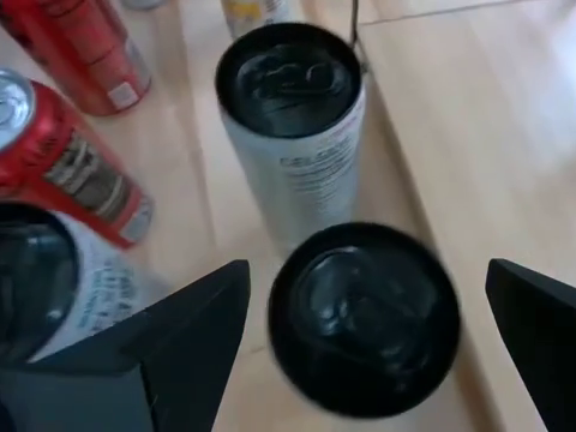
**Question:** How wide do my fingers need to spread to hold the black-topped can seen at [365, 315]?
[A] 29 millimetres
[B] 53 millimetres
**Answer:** B

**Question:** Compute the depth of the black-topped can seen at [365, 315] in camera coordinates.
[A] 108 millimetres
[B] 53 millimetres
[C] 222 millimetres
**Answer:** A

